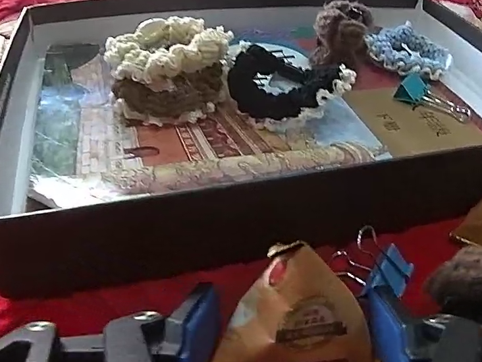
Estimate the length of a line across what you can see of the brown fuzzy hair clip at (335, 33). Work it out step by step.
Actual size ≈ 3.1 cm
Edges: (314, 30), (364, 38)
Apparent size = √((364 - 314)² + (38 - 30)²) = 51 px
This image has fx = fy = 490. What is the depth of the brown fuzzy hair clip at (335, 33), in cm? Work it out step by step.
Depth = focal length · actual size / apparent size = 490 · 3.1 / 51 = 29.8 cm
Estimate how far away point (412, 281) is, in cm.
19.5
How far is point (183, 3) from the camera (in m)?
0.33
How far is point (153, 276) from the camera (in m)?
0.18
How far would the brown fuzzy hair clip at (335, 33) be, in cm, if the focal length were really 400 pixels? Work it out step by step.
Depth = focal length · actual size / apparent size = 400 · 3.1 / 51 = 24.3 cm
